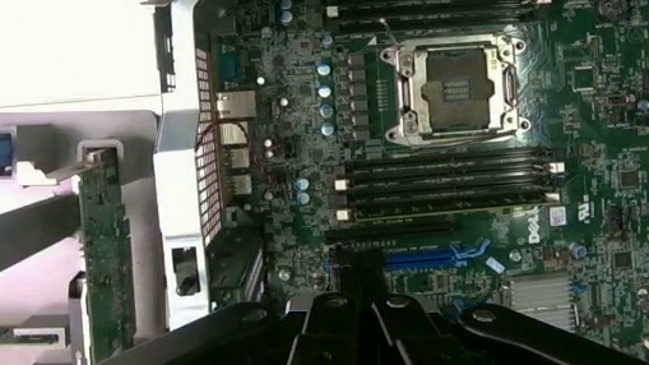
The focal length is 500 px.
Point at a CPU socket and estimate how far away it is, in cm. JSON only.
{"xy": [454, 81], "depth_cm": 34.8}
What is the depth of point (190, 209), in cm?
20.2
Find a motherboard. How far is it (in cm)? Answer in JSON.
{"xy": [449, 116], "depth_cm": 34.9}
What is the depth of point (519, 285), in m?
0.351
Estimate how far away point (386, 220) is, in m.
0.352
